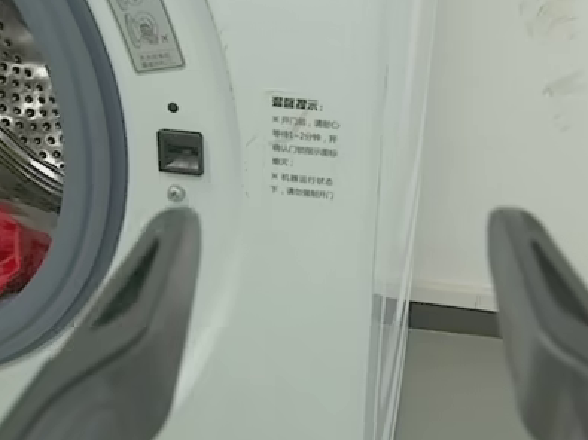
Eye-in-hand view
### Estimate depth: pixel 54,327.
Roughly 43.6 centimetres.

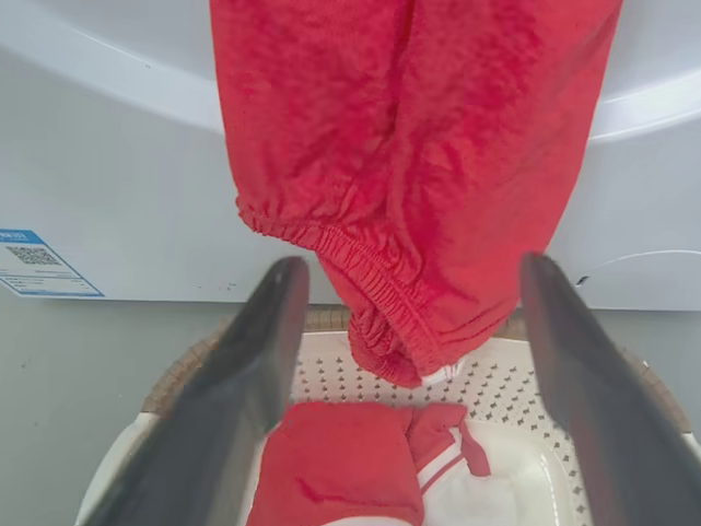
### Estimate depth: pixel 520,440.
Roughly 41.6 centimetres.

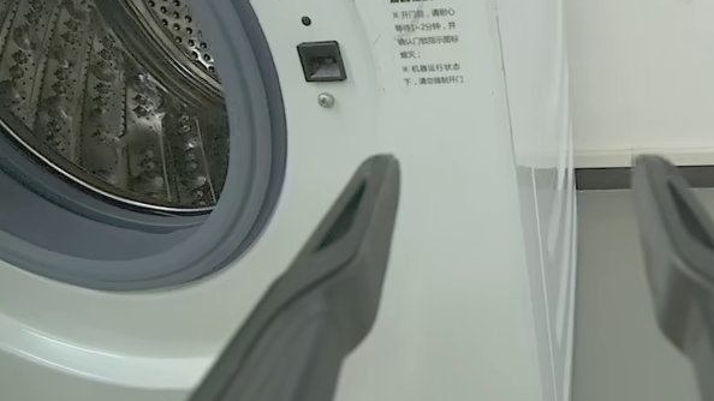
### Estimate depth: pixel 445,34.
Roughly 27.2 centimetres.

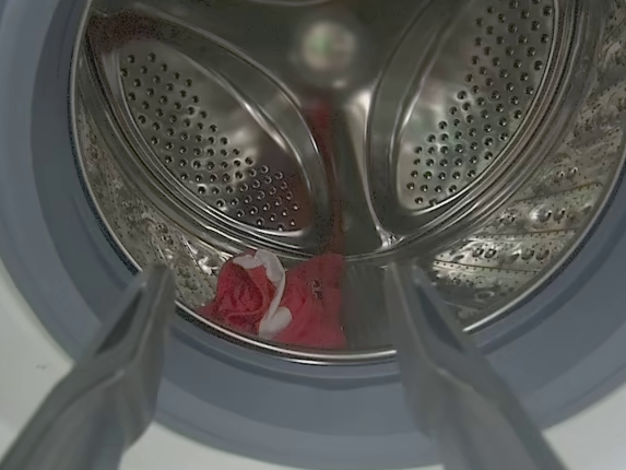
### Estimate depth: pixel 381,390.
Roughly 34.3 centimetres.

